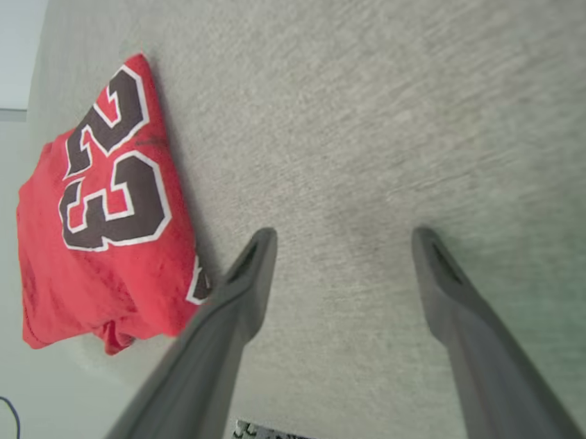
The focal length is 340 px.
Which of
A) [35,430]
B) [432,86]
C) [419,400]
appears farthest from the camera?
[35,430]

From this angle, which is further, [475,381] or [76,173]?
[76,173]

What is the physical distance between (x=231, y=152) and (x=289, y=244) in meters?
0.047

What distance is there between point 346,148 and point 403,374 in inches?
3.12

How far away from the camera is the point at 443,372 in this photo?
0.332 ft

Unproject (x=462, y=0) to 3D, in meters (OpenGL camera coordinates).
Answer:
(0.041, 0.054, -0.076)

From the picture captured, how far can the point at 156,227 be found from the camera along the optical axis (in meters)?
0.167

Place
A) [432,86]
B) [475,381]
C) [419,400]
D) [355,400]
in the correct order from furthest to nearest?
[355,400] → [419,400] → [432,86] → [475,381]

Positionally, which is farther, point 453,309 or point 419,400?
point 419,400

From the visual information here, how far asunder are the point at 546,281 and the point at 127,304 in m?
0.221

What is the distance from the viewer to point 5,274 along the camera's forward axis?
2.933 feet

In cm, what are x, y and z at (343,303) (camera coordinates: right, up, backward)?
(1.9, -3.1, -12.4)

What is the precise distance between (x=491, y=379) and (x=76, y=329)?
29.2 cm

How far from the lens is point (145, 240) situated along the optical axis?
6.60 inches

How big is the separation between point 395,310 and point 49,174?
0.781 ft

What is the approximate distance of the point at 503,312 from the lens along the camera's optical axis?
8.4 cm

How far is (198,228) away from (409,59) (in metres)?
0.131

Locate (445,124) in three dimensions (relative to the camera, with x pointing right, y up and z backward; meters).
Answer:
(0.040, 0.025, -0.085)

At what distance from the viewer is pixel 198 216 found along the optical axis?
0.179 metres

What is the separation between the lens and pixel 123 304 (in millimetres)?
220

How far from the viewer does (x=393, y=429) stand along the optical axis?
0.402 feet

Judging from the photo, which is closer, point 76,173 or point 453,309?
point 453,309

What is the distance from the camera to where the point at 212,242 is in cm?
17.5
